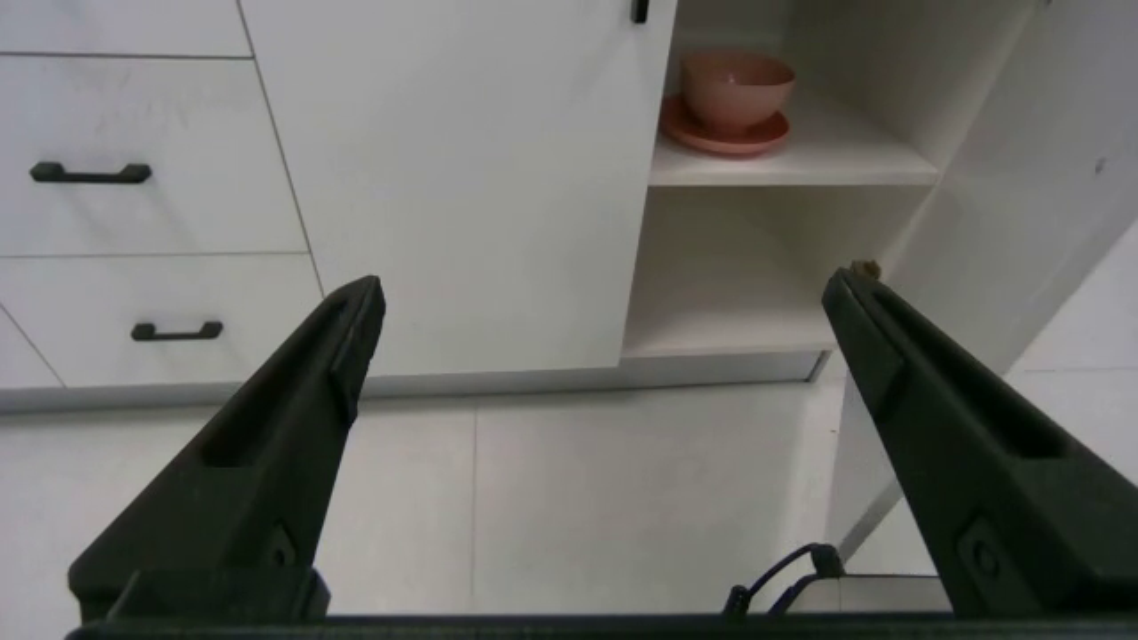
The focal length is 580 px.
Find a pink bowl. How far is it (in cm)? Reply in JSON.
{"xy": [721, 104], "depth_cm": 69.7}
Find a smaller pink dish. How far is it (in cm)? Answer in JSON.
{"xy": [740, 144], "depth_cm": 68.7}
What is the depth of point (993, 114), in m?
0.629
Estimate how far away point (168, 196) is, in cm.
60.2
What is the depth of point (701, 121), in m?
0.731
